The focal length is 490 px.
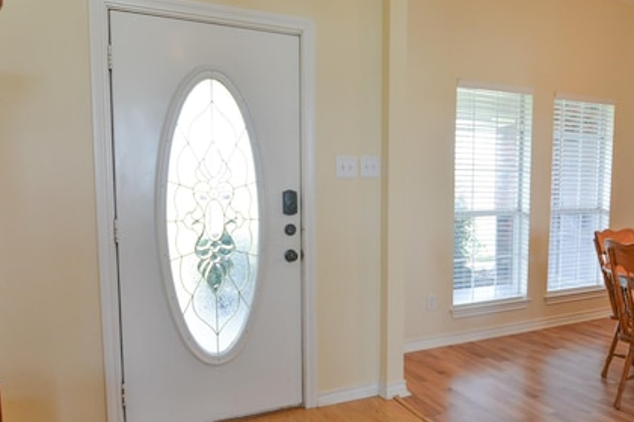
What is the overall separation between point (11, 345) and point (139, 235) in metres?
0.70

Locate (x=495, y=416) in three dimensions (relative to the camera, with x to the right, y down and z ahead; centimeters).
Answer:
(101, 116, 264)

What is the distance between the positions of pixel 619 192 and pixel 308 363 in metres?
3.71

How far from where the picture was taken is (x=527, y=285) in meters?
4.19

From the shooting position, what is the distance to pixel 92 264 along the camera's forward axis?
2.37 metres

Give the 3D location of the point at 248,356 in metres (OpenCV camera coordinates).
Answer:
(-0.36, 0.79, 2.66)

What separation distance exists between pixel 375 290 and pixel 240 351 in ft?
2.83

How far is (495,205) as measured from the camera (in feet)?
13.3

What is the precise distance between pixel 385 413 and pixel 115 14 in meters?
2.45

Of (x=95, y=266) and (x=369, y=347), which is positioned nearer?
(x=95, y=266)

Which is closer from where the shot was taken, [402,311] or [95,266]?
[95,266]

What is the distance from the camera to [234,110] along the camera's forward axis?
102 inches

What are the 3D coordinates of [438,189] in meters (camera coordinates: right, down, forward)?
(0.97, -0.17, 3.82)

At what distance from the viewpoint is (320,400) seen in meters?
2.81

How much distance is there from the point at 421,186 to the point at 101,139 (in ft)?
7.54

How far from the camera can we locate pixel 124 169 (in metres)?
2.41

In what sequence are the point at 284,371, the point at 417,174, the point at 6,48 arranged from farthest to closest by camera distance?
the point at 417,174 > the point at 284,371 > the point at 6,48

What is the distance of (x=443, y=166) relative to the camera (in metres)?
3.82

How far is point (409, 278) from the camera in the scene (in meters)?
3.77

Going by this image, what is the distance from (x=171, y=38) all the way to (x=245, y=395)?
1.88m

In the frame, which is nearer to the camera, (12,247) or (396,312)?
(12,247)

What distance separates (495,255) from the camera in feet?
13.5

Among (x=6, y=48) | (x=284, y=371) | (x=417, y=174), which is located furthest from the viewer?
(x=417, y=174)
